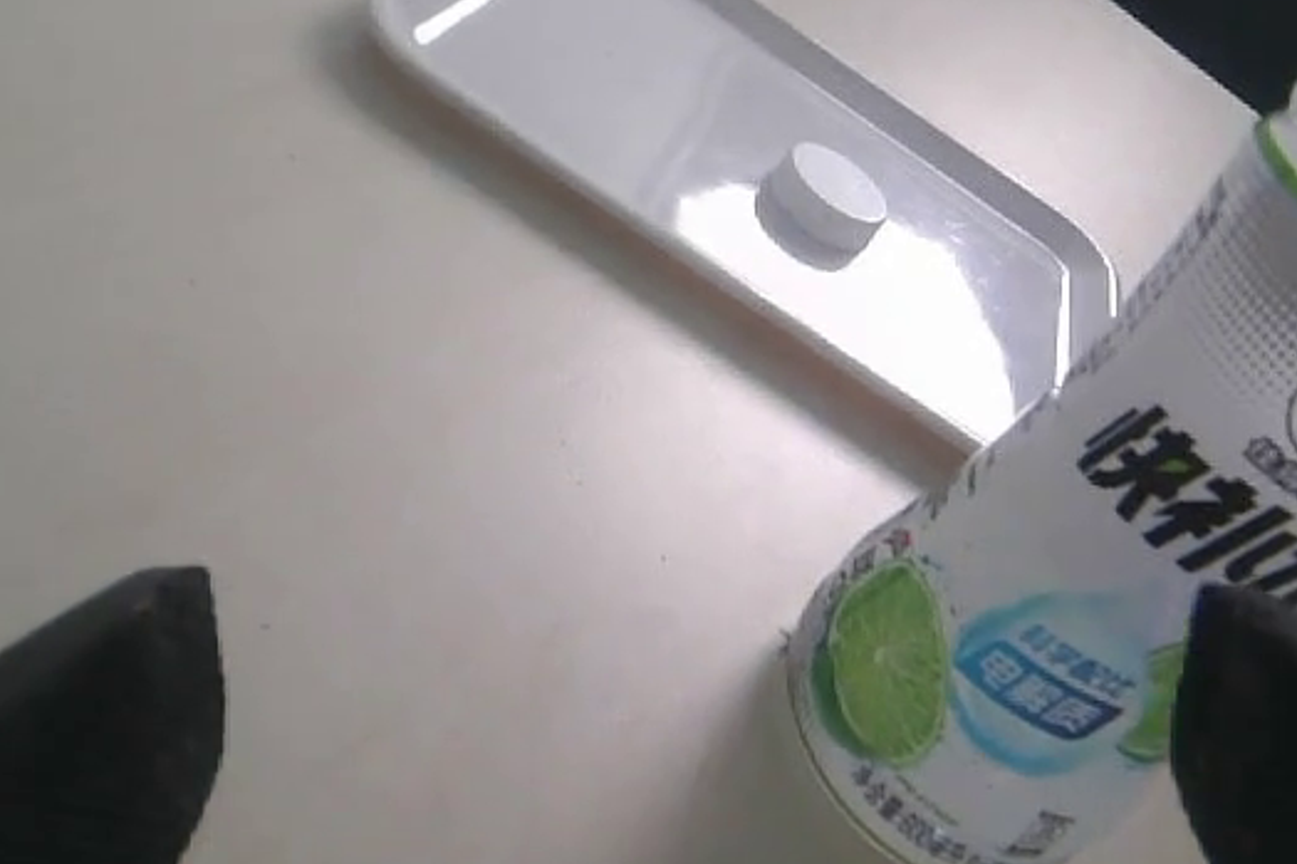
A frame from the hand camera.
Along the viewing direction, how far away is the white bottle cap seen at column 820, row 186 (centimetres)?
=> Approx. 38.4 centimetres
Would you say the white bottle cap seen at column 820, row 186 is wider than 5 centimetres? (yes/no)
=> No
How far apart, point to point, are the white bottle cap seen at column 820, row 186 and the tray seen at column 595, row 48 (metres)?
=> Approx. 0.090 metres
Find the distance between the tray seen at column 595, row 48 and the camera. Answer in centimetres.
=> Approx. 40.5 centimetres
